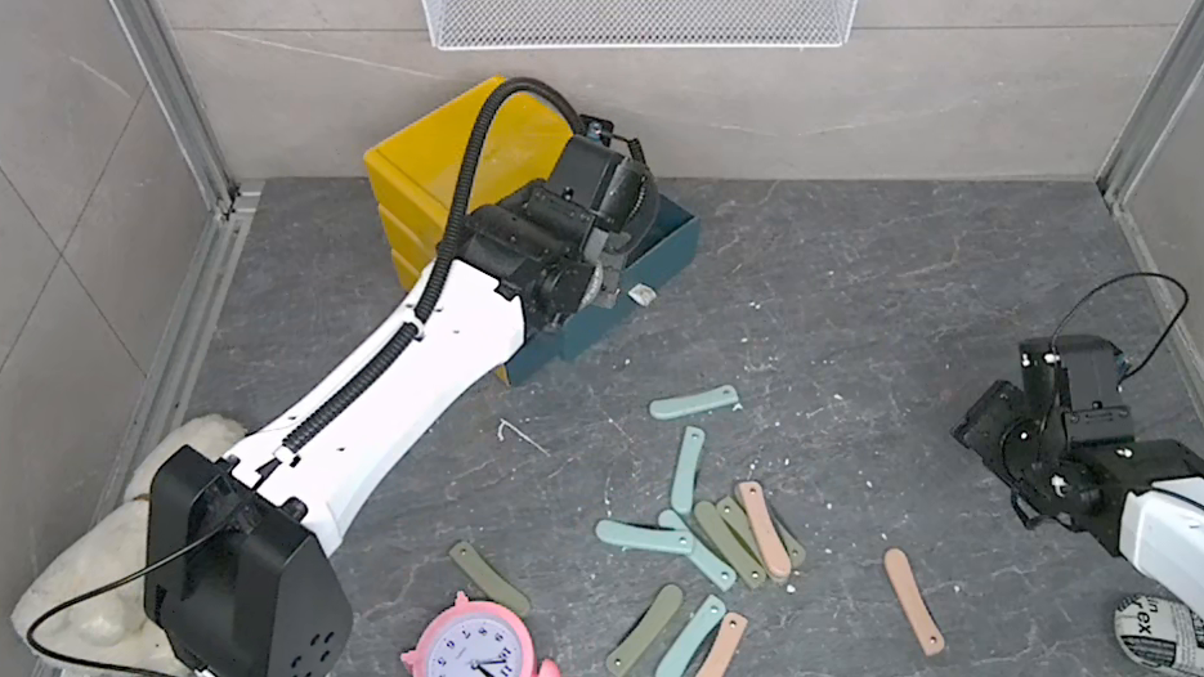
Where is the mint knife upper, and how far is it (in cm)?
(676, 406), 101.6 cm
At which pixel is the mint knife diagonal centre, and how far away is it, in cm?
(670, 520), 93.3 cm
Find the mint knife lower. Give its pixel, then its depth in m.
(671, 668), 0.844 m
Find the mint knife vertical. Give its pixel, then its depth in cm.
(685, 476), 96.4 cm
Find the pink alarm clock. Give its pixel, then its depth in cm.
(477, 666), 82.2 cm
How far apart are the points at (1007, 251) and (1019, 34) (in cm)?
26.4
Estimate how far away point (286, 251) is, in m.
1.170
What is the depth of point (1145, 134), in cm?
118.2
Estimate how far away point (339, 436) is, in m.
0.488
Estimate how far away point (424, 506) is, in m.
0.950
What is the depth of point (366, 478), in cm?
50.2
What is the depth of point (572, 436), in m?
0.999
